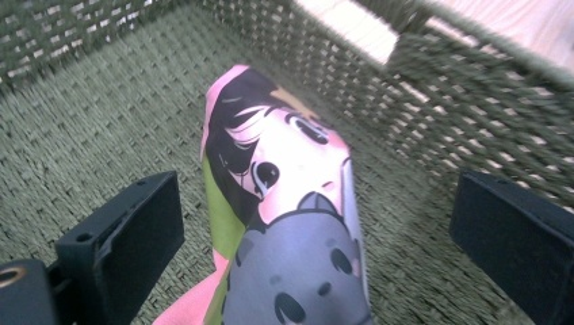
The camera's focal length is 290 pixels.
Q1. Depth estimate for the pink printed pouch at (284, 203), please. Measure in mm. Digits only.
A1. 118

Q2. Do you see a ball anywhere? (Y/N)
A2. N

